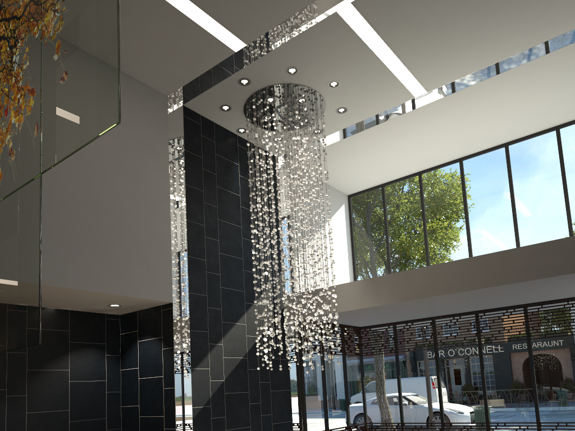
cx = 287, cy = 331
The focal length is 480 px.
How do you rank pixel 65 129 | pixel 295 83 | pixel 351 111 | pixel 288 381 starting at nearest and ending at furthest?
pixel 65 129 < pixel 295 83 < pixel 351 111 < pixel 288 381

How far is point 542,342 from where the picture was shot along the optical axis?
8.67 meters

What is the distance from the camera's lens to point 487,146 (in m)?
9.34

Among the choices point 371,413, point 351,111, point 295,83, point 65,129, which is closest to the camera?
point 65,129

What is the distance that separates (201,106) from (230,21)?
184 cm

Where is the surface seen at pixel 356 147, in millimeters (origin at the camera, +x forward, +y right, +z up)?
(9128, 1307, 3469)

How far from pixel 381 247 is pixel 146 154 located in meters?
5.72

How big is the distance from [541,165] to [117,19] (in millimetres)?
9335

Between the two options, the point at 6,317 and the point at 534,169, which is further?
the point at 534,169

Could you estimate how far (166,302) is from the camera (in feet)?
22.4

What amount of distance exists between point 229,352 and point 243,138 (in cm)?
385

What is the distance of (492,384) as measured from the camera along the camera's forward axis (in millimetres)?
9151

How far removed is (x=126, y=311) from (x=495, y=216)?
23.0ft

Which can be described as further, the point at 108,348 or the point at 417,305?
the point at 417,305

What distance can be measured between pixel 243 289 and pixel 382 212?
4.40 metres

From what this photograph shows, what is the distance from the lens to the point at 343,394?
33.4ft

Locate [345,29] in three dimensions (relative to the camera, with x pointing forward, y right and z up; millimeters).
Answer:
(6091, 731, 3805)

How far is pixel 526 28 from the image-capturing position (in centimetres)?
626

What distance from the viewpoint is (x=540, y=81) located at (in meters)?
7.39

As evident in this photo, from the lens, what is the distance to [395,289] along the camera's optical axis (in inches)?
314

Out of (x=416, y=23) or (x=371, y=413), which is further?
(x=371, y=413)

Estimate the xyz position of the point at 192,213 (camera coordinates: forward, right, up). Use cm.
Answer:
(738, -144, 180)

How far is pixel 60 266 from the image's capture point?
5.62m
